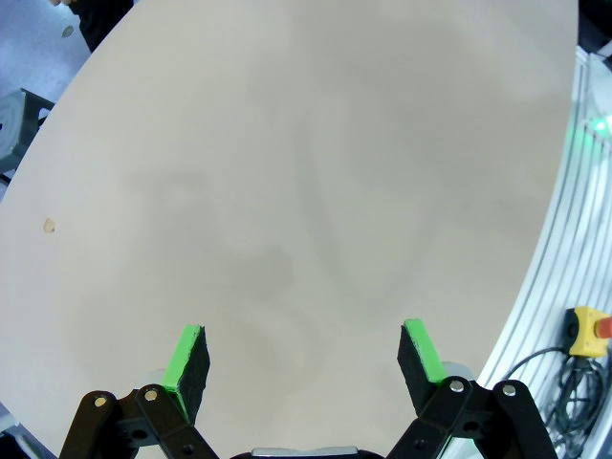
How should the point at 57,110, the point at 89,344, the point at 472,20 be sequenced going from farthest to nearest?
the point at 472,20 > the point at 57,110 > the point at 89,344

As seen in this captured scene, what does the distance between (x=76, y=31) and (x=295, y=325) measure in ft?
6.141

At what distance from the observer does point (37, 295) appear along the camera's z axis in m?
0.309

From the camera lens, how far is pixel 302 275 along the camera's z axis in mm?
324

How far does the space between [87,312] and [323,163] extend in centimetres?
29.1

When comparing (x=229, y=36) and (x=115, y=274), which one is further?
(x=229, y=36)

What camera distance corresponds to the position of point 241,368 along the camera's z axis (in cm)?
31.1

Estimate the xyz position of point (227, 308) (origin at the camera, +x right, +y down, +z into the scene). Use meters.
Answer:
(-0.073, 0.069, 0.317)

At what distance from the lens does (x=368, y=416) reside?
0.309 m

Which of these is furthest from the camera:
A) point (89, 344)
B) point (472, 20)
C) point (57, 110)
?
point (472, 20)

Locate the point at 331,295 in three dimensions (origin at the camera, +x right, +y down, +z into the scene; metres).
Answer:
(0.025, 0.056, 0.323)

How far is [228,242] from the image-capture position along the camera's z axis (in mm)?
325

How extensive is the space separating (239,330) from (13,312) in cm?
28.8

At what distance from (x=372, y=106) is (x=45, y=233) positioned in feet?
1.286

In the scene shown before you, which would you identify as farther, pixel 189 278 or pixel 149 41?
pixel 149 41

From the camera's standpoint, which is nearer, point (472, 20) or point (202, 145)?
point (202, 145)

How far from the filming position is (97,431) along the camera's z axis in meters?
0.071

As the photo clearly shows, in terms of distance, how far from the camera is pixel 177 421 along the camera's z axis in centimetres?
8.1

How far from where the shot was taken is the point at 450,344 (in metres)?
0.321

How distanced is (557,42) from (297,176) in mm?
482

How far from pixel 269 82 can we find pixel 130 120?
0.522 feet

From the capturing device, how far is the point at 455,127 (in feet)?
1.149

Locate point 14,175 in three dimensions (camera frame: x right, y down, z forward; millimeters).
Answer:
(-368, -76, 326)
